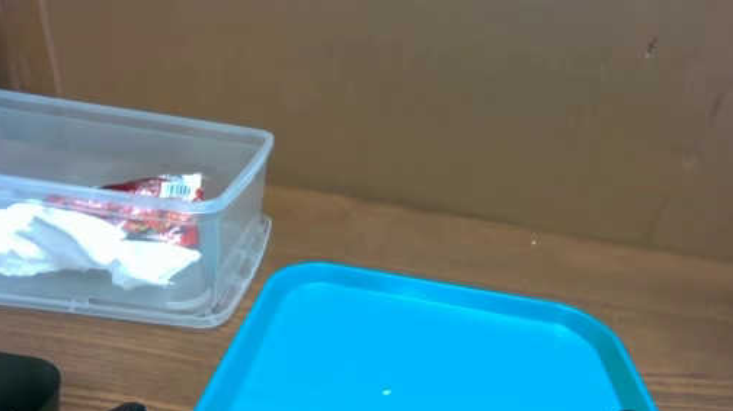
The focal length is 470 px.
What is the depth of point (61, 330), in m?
0.34
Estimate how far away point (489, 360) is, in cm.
37.2
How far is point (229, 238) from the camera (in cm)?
35.9
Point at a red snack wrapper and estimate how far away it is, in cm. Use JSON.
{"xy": [151, 224], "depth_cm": 31.9}
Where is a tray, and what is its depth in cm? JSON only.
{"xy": [413, 398], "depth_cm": 32.7}
